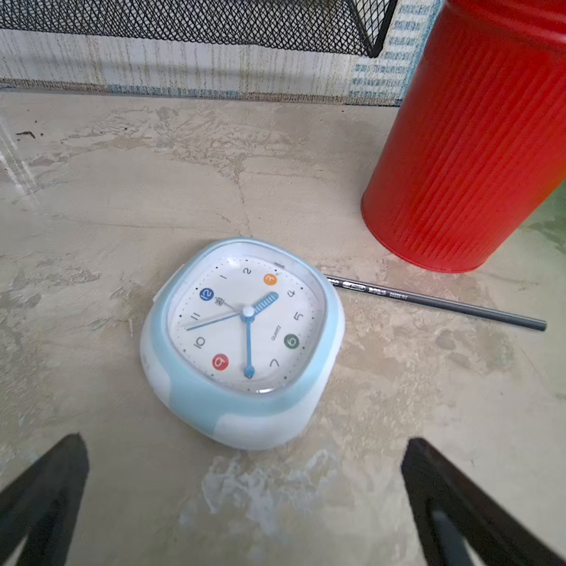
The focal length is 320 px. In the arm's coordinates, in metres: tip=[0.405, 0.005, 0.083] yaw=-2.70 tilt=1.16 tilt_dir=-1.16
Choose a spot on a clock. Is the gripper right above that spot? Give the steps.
Clock: pixel (242, 337)
Spot straight below the gripper: (247, 488)
Gap right in the picture ≈ -0.004 m
Gap up in the picture ≈ 0.053 m
Picture right, in the arm's axes = (cos(yaw), sin(yaw)) = (cos(-2.70), sin(-2.70)) = (-0.904, -0.427)
Picture up, in the arm's axes = (-sin(yaw), cos(yaw)) = (0.427, -0.904)
Move = gap right * picture right + gap up * picture up = -0.004 * (-0.904, -0.427) + 0.053 * (0.427, -0.904) = (0.026, -0.046) m
New position = tip + move = (0.405, 0.005) + (0.026, -0.046) = (0.431, -0.041) m
Length of the move = sqrt(0.026^2 + (-0.046)^2) = 0.053 m
Lined up (within 0.02 m)? 0.053 >= 0.02, so no
